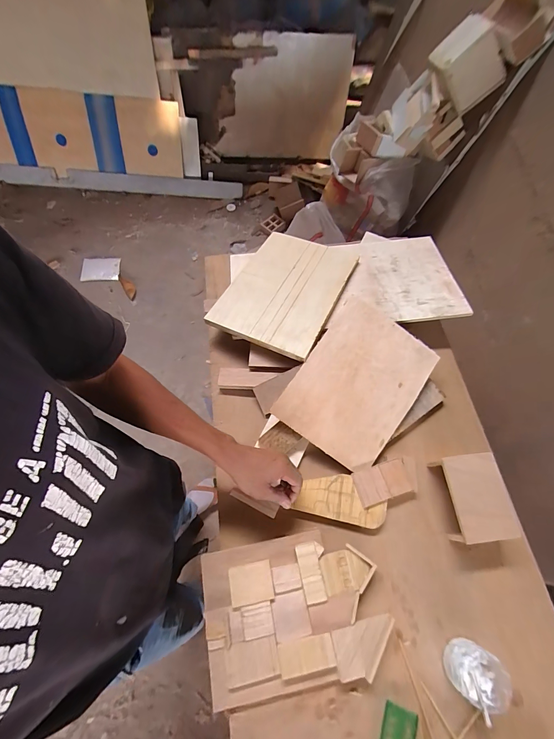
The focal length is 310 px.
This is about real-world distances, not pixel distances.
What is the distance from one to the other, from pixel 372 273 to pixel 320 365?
28.2 centimetres

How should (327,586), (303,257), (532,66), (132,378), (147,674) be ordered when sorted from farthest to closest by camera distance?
(147,674) → (532,66) → (303,257) → (327,586) → (132,378)

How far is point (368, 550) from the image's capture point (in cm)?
52.6

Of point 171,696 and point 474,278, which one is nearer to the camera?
point 474,278

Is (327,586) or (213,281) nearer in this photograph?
(327,586)

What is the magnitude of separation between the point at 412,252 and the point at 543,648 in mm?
758

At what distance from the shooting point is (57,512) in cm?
21.9

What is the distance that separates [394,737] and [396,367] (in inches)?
21.44

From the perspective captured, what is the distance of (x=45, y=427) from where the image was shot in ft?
0.704

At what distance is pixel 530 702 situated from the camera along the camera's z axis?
448mm

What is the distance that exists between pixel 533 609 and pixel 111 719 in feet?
4.370

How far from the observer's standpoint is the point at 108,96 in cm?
158.2

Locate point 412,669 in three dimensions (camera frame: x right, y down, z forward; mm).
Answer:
(204, 451, 465)

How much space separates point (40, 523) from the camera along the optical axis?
0.205m

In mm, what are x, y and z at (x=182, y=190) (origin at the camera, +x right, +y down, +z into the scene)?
(-547, -1038, 1791)

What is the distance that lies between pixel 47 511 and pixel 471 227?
1179 mm

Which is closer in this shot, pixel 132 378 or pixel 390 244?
pixel 132 378

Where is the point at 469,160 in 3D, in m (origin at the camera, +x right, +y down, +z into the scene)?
(0.641, -0.697, 1.030)

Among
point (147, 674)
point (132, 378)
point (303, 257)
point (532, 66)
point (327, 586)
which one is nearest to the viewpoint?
point (132, 378)

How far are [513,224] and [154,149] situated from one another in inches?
71.66

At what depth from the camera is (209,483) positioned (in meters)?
1.290

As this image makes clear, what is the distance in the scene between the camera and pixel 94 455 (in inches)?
10.03

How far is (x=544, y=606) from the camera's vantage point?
0.495m
